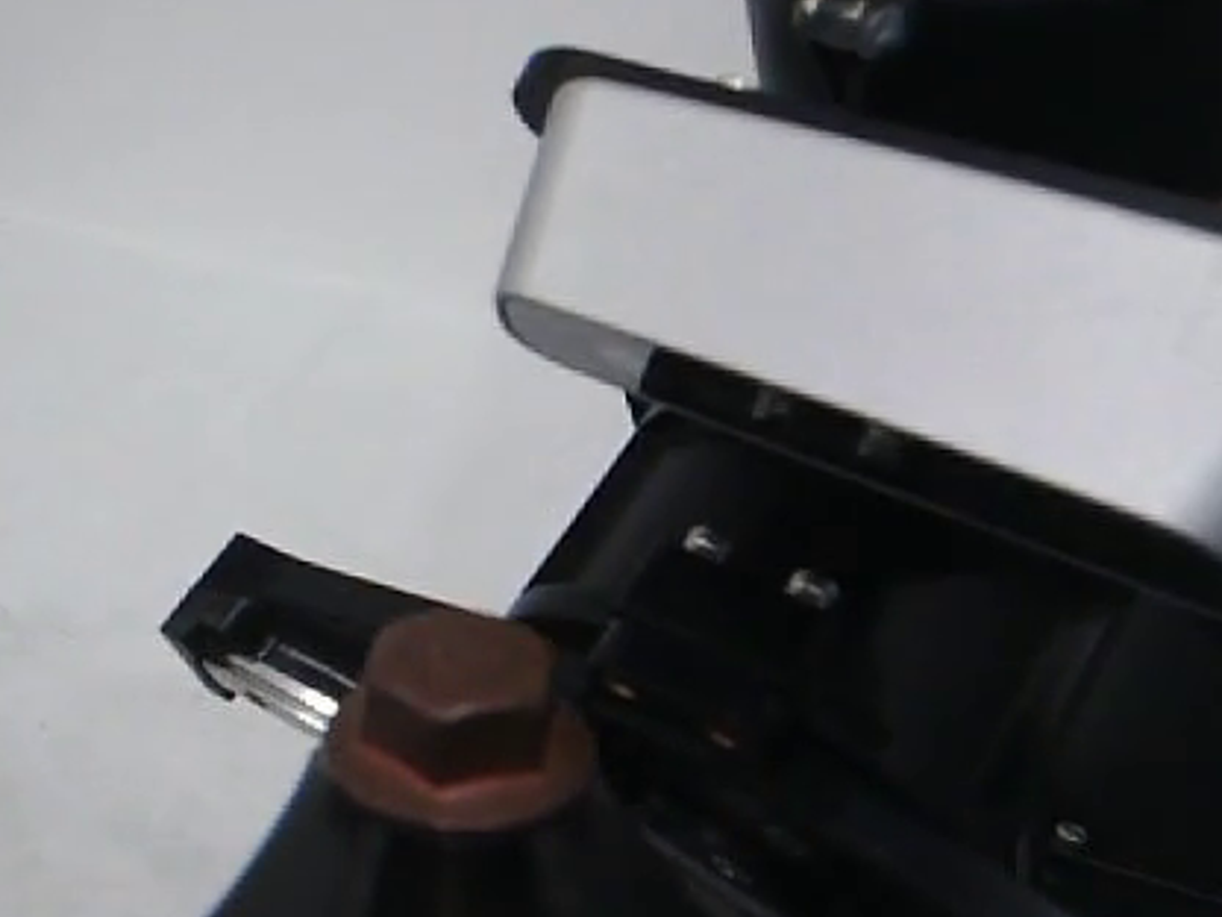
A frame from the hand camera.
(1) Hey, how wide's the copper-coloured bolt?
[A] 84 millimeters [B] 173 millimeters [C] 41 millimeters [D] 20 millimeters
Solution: D
